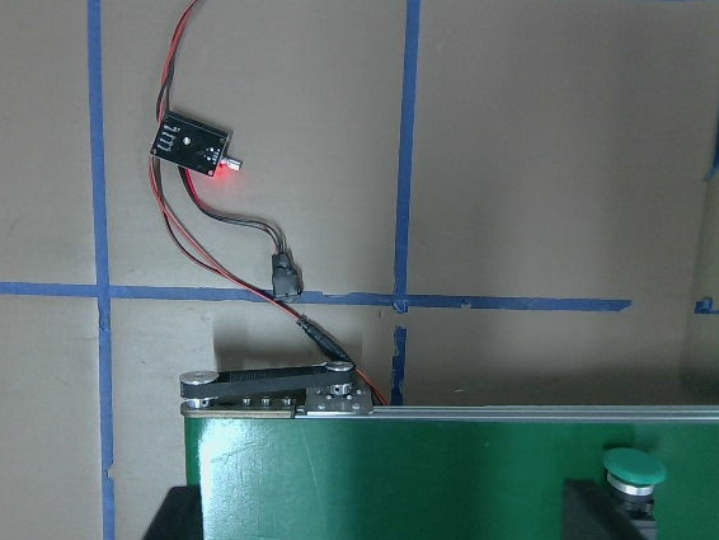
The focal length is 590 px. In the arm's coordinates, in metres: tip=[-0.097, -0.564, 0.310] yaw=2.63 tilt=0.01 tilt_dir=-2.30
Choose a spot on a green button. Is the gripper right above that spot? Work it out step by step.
Green button: pixel (630, 465)
Spot straight below the gripper: (348, 313)
Error right in the picture ≈ 0.196 m
Error up in the picture ≈ -0.101 m
Picture right, in the arm's axes = (cos(yaw), sin(yaw)) = (cos(2.63), sin(2.63)) = (-0.872, 0.490)
Picture up, in the arm's axes = (-sin(yaw), cos(yaw)) = (-0.490, -0.872)
Move = error right × picture right + error up × picture up = 0.196 × (-0.872, 0.490) + (-0.101) × (-0.490, -0.872) = (-0.121, 0.184) m
Target = tip + move = (-0.097, -0.564) + (-0.121, 0.184) = (-0.218, -0.380) m
Length of the move = √((-0.121)² + 0.184²) = 0.220 m
Lined up (within 0.02 m)? 0.220 ≥ 0.02, so no
